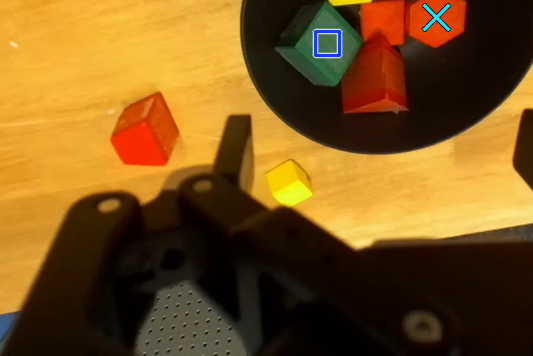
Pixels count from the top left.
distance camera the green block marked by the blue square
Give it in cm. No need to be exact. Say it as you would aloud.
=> twenty-nine centimetres
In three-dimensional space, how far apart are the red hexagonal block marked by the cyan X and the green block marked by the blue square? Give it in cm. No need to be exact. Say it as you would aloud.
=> seven centimetres
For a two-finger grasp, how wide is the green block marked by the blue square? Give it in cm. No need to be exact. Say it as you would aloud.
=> five centimetres
